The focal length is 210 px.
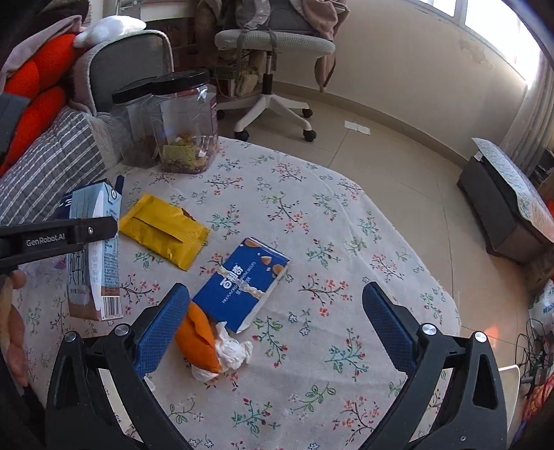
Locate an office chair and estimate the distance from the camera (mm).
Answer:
[274, 45], 556 mm

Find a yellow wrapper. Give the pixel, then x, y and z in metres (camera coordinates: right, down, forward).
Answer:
(163, 230), at (-0.141, 0.005, 0.238)

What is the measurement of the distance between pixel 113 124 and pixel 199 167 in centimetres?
21.7

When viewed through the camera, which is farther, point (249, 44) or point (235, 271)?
point (249, 44)

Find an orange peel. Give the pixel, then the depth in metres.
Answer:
[198, 336], 0.149 metres

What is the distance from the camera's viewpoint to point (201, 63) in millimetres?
892

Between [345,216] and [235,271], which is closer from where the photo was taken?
[235,271]

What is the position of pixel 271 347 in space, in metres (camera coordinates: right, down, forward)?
(-0.005, 0.117, 0.182)

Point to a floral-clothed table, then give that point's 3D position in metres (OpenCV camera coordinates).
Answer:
(311, 214), at (0.048, -0.016, 0.296)

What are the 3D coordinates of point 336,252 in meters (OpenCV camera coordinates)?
(0.074, 0.033, 0.261)

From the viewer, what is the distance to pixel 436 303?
220mm

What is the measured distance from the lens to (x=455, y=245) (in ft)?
2.14

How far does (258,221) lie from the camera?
0.28 m

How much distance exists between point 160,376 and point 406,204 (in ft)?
3.06

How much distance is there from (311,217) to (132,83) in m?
0.41

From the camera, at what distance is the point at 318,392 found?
0.15 metres

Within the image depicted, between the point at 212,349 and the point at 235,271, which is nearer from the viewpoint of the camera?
the point at 212,349

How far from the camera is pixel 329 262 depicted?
0.821 ft

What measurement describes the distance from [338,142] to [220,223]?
93.5cm

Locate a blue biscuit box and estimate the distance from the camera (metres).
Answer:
[242, 276], 0.209 metres

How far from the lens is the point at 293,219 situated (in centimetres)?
28.6

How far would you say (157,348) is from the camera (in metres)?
0.07
